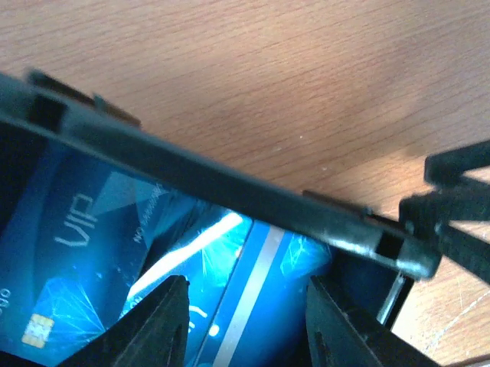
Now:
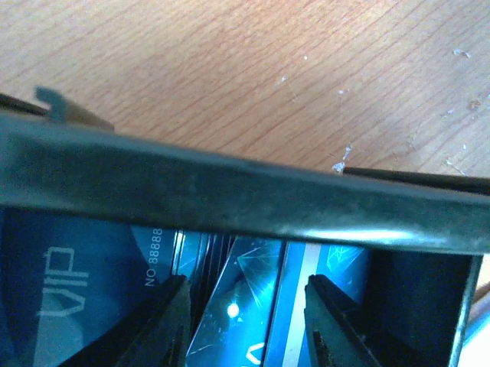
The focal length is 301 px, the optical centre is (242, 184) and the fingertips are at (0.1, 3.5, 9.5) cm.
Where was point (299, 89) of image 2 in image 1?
[290, 159]
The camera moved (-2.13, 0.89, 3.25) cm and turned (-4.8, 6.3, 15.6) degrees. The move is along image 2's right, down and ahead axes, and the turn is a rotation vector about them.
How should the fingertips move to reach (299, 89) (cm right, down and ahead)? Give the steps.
In image 1: (290, 159)
Lens distortion: small
Corrected for the turn = (290, 159) rotated by (4.8, -6.3, -15.6) degrees = (245, 126)
Shift in x = 245 - 299 = -54 px
Pixels from centre = 245 - 242 = 3 px
Depth = (focal length * move right - pixels from centre * move ahead) / shift = (301 * (-2.13) - 3 * 3.25) / (-54) = (-641.13 - 9.75) / (-54) = -650.88 / (-54) = 12.1 cm
Right of the camera = (x - centre x) * depth / focal length = (299 - 242) * 12.1 / 301 = 2.3 cm
Down from the camera = (y - centre y) * depth / focal length = (89 - 184) * 12.1 / 301 = -3.8 cm
Offset = (right, down, depth) - fingertips = (2.3, -3.8, 12.1) - (0.1, 3.5, 9.5) = (2.2, -7.3, 2.6) cm
Would closing now pinch that exact spot? no
